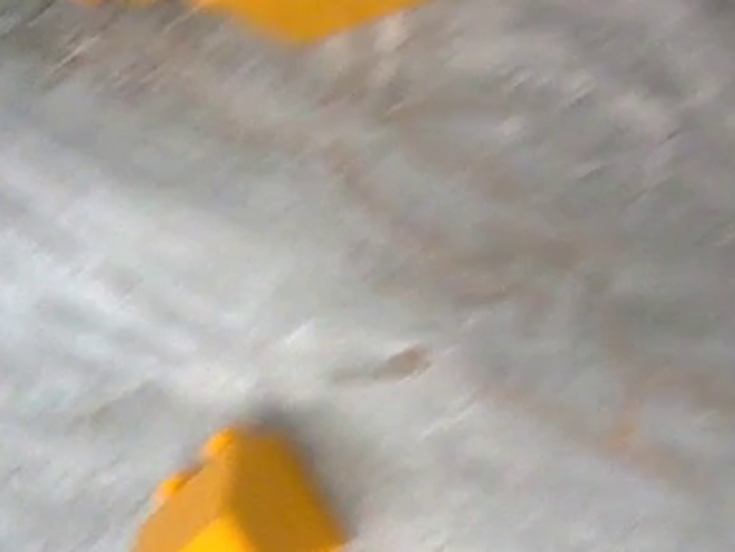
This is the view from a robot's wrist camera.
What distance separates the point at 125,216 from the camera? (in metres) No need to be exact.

roughly 0.25 m

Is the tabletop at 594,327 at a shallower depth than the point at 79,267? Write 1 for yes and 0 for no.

1

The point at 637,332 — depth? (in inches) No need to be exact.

roughly 7 in

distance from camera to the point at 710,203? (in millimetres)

roughly 177 mm

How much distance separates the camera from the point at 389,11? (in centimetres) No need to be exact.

roughly 21 cm

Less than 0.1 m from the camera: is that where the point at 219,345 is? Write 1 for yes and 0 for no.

0

